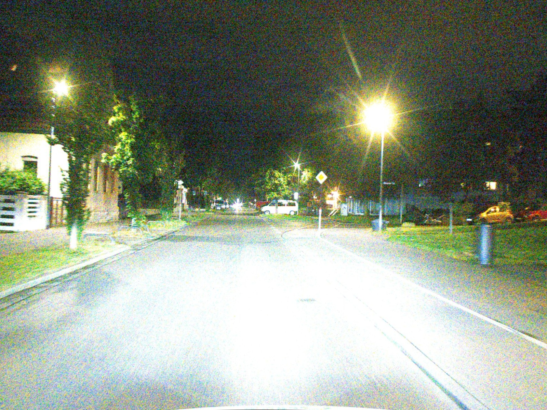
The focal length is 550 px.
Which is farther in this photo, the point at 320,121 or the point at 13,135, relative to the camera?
the point at 320,121

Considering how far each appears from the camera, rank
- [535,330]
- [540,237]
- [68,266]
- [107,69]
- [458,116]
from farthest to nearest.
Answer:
[458,116] > [540,237] > [107,69] > [68,266] > [535,330]

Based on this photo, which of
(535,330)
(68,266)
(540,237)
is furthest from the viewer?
(540,237)

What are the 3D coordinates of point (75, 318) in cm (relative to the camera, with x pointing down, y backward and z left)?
(144, -730, 264)

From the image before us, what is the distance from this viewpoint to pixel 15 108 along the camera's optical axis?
2882 centimetres

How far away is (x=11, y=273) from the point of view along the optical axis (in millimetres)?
10759

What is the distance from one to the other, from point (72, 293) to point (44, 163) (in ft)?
70.7

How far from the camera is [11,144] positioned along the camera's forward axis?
2857cm

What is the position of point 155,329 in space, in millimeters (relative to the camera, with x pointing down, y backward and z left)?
(1455, -6721, 1450)

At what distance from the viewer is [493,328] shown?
6.98 meters

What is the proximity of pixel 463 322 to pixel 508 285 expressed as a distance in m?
4.29

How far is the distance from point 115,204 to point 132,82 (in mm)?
14749

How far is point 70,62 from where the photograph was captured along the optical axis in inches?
583

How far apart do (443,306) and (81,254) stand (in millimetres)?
9803

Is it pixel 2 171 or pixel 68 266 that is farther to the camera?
pixel 2 171

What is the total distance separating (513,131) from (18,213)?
41936mm

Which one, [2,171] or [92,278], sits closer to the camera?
[92,278]

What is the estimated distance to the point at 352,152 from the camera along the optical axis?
5033cm

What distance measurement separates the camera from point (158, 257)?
15544 millimetres

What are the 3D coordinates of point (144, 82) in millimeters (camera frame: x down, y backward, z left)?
(-5018, -23547, 5559)

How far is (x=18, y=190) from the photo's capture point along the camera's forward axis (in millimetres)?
23265

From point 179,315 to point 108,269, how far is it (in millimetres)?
5677

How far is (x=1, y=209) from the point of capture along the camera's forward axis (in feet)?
75.9
